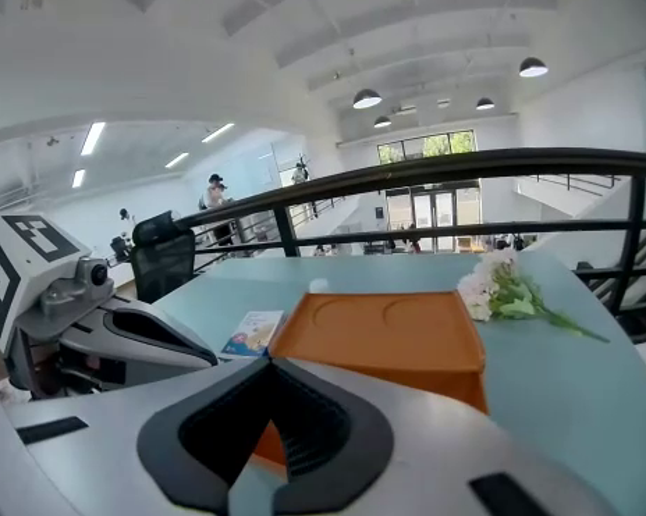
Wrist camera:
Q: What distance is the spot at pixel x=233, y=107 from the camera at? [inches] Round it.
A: 106 inches
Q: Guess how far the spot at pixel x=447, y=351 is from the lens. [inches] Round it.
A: 8 inches
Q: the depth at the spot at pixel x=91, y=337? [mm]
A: 74 millimetres
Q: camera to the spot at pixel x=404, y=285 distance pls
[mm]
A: 472 millimetres
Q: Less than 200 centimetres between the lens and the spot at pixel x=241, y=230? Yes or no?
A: No
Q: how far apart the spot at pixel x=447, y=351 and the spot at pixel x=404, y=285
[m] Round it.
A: 0.26 metres
